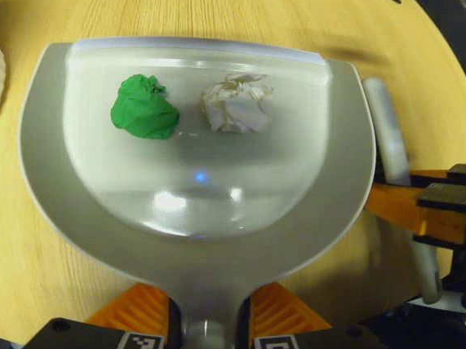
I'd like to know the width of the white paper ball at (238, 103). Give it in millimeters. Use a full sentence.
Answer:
The true width of the white paper ball at (238, 103) is 45 millimeters.
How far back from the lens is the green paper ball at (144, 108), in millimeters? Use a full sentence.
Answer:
The z-distance from the camera to the green paper ball at (144, 108) is 157 millimeters.
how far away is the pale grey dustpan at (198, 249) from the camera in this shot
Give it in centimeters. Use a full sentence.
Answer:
The pale grey dustpan at (198, 249) lies at roughly 14.6 centimeters from the camera.
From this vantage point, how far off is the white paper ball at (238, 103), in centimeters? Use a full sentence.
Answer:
The range from the camera to the white paper ball at (238, 103) is 16.6 centimeters.
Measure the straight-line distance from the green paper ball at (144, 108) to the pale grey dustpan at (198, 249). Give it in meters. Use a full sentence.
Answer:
Measured in 3D, the distance from the green paper ball at (144, 108) to the pale grey dustpan at (198, 249) is 0.103 meters.
